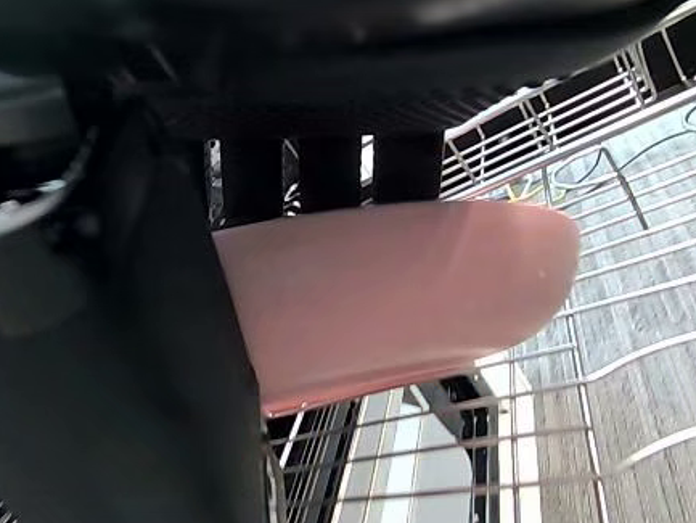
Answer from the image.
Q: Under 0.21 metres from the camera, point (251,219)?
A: Yes.
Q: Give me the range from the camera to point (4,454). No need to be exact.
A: 0.05 metres.
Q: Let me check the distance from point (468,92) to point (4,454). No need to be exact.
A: 0.07 metres.
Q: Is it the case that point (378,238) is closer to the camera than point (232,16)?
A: No.
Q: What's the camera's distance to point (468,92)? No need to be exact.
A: 0.07 metres.
